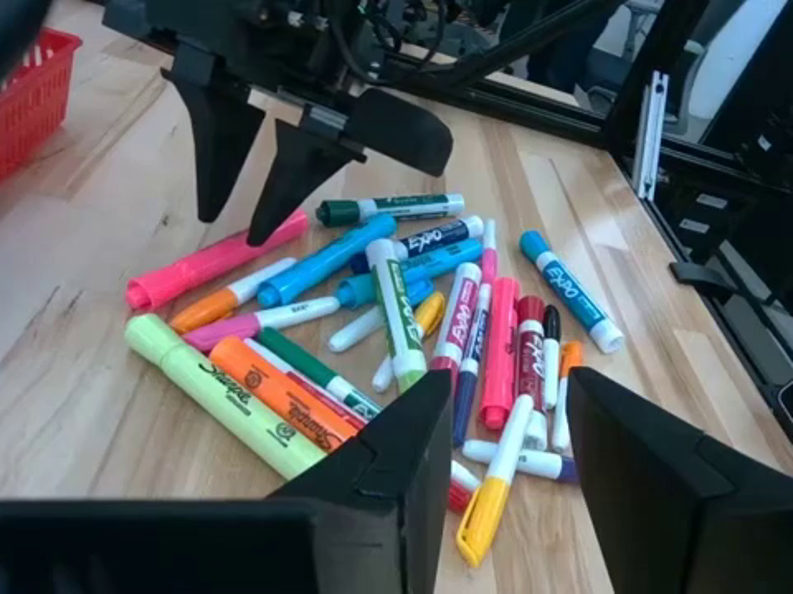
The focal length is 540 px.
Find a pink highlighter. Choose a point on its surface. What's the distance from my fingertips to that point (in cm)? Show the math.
Where the fingertips would meet: pixel (515, 395), depth: about 11.0 cm
Pink highlighter: pixel (205, 269), depth: about 28.9 cm
Forward = object depth - fingertip depth = 28.9 - 11.0 = 17.9 cm
Right of the fingertips: about -15.1 cm
Down from the fingertips: about -3.7 cm
Total distance = sqrt(forward^2 + right^2 + down^2) = sqrt(17.9^2 + (-15.1)^2 + (-3.7)^2) = 23.7 cm
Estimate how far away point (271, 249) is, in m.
0.332
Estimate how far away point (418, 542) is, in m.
0.070
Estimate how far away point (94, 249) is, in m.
0.291
